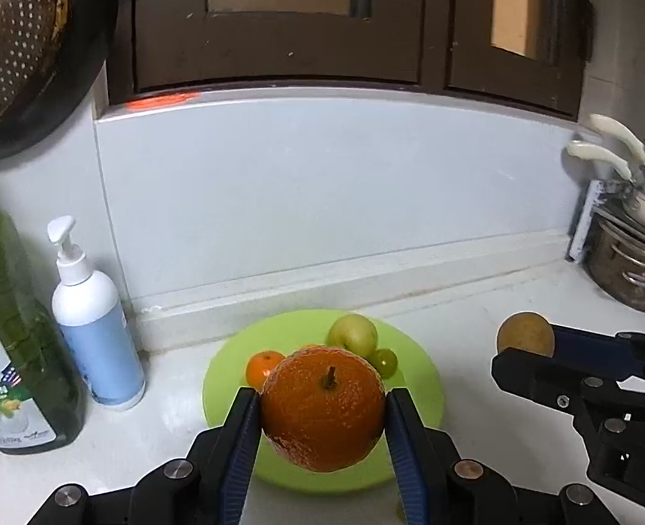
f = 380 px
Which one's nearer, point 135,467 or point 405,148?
point 135,467
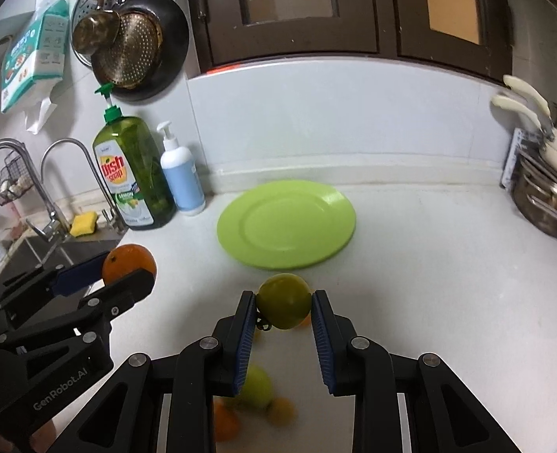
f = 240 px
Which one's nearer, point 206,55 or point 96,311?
point 96,311
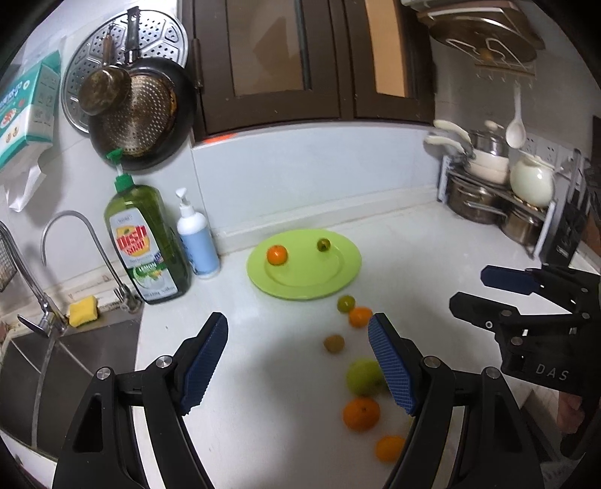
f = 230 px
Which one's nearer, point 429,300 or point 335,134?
point 429,300
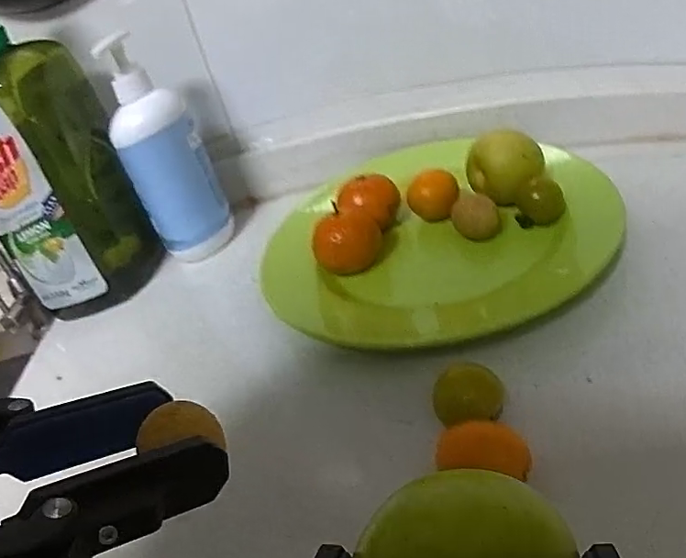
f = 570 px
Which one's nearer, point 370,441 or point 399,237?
point 370,441
